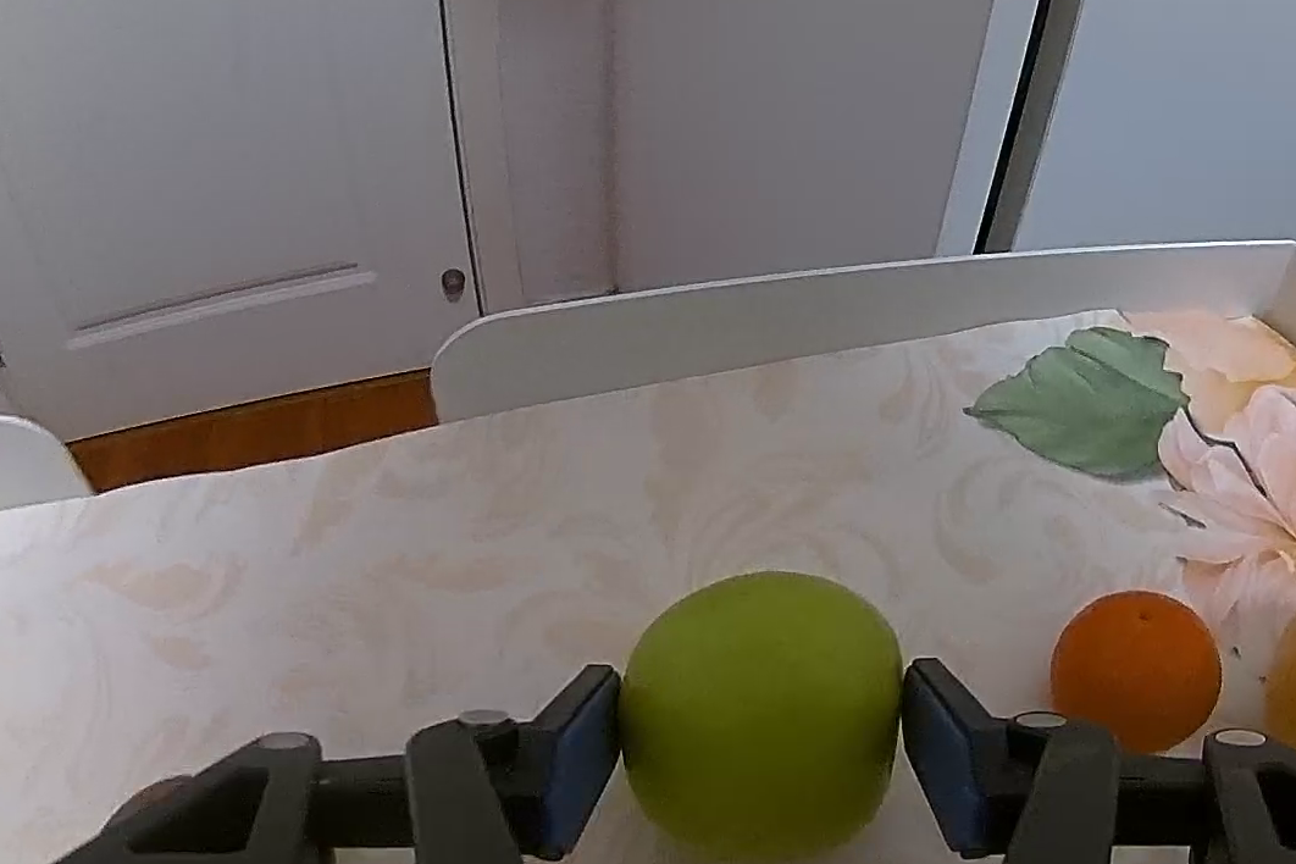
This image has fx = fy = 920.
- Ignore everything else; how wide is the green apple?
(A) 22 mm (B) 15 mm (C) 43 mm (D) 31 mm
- C
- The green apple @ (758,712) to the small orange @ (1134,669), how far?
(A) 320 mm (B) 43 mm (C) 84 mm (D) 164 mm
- C
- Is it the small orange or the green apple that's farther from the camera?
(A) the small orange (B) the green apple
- A
